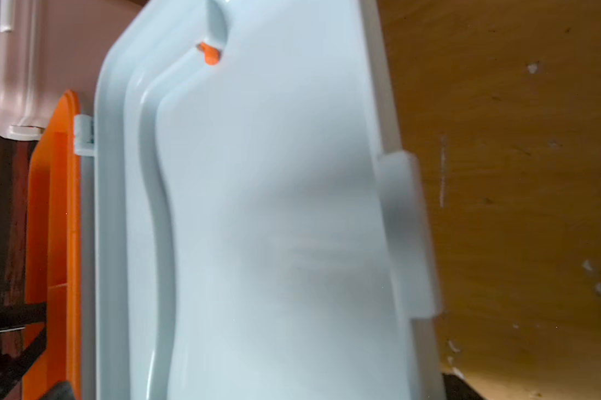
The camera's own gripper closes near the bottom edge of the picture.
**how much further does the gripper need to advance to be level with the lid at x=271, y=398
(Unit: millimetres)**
about 28 mm

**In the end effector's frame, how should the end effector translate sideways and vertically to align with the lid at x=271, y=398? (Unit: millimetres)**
8 mm right, 39 mm down

